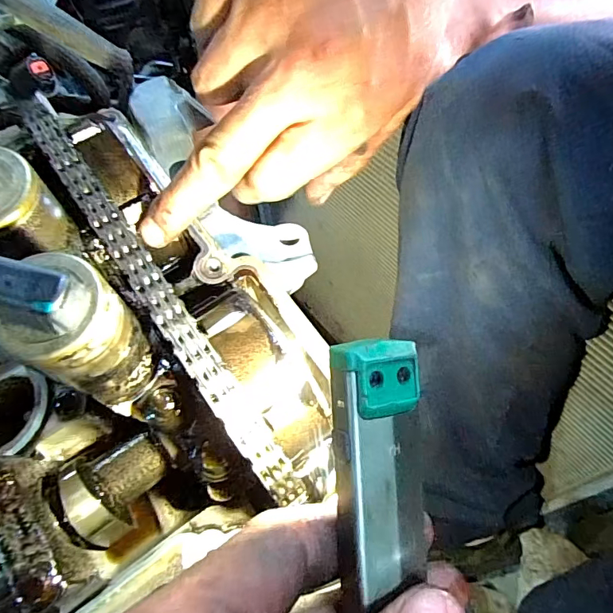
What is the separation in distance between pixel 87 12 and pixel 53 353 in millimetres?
767

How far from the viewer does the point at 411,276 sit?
31.2 centimetres

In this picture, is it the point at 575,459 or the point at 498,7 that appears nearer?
the point at 498,7

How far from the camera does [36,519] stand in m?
0.159

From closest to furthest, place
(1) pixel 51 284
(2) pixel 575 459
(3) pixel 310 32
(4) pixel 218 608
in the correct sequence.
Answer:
(4) pixel 218 608 < (1) pixel 51 284 < (3) pixel 310 32 < (2) pixel 575 459

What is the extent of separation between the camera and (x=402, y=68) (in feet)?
0.532

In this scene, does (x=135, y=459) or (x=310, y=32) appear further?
(x=135, y=459)

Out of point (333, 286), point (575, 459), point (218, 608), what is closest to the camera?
point (218, 608)

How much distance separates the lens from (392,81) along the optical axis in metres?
0.161

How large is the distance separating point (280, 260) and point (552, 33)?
178mm

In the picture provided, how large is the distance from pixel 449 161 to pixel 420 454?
0.849 ft

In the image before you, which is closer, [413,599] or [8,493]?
[413,599]

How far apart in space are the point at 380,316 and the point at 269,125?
0.422m

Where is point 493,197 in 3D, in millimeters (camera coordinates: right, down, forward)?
(97, -56, 235)

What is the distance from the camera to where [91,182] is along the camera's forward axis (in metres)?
0.177

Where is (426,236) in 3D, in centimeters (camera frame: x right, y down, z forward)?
(7.6, -4.4, 28.7)

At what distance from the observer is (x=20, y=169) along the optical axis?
141 mm

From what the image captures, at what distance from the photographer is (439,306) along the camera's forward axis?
314mm

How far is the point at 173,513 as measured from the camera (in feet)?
0.637

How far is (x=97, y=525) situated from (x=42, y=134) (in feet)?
0.509

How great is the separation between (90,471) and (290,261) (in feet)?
0.478

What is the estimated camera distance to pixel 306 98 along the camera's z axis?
15.8 centimetres

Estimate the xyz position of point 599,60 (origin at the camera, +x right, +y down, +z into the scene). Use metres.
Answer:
(0.134, -0.112, 0.207)
